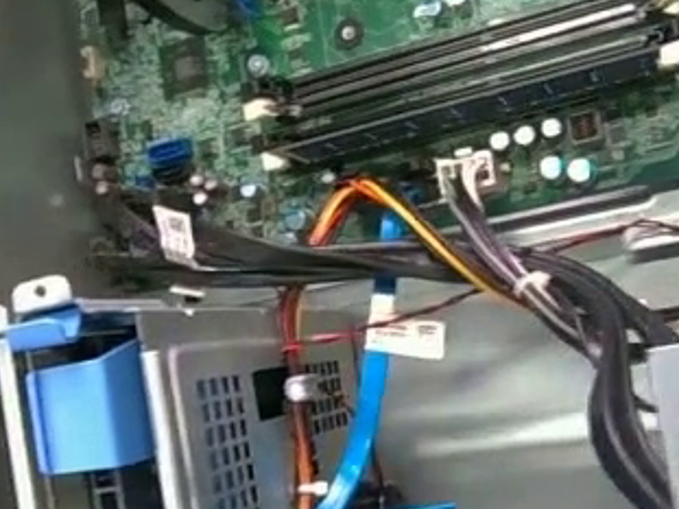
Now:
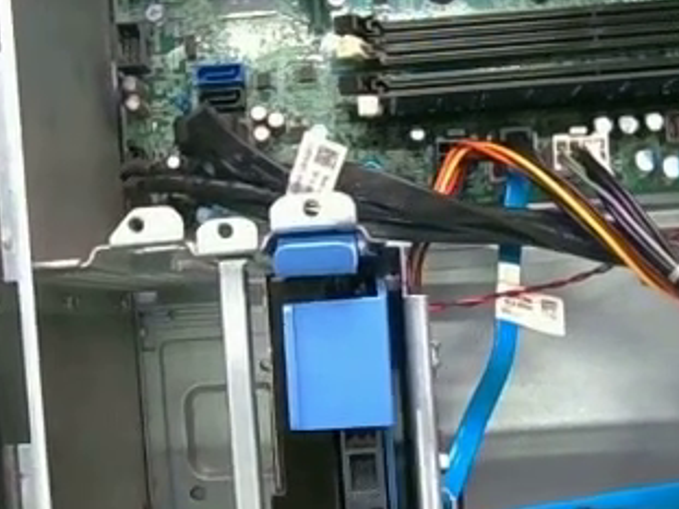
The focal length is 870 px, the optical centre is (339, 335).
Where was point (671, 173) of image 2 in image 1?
[579, 177]
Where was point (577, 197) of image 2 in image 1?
[425, 226]
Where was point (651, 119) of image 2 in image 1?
[547, 125]
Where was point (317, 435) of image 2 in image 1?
[74, 478]
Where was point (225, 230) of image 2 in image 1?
out of view
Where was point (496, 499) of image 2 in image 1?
out of view
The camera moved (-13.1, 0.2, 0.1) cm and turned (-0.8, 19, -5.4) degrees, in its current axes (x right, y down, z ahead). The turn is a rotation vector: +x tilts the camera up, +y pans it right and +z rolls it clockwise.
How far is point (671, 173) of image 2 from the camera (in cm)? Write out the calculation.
Match in image 1: (579, 177)
Lens distortion: small
With the camera's turn undone = (579, 177) rotated by (0.8, -19, 5.4) degrees = (299, 180)
Shift in x = 299 - 671 = -372 px
Pixels from centre = 299 - 339 = -40 px
Depth = (focal length · move right - pixels from centre · move ahead) / shift = (870 · (-13.1) - (-40) · 0.1) / (-372) = (-11397 - (-4)) / (-372) = -11393 / (-372) = 30.6 cm
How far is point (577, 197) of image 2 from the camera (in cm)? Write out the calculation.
Match in image 1: (425, 226)
Lens distortion: small
With the camera's turn undone = (425, 226) rotated by (0.8, -19, 5.4) degrees = (144, 206)
Shift in x = 144 - 577 = -433 px
Pixels from centre = 144 - 339 = -195 px
Depth = (focal length · move right - pixels from centre · move ahead) / shift = (870 · (-13.1) - (-195) · 0.1) / (-433) = (-11397 - (-19.5)) / (-433) = -11377.5 / (-433) = 26.3 cm
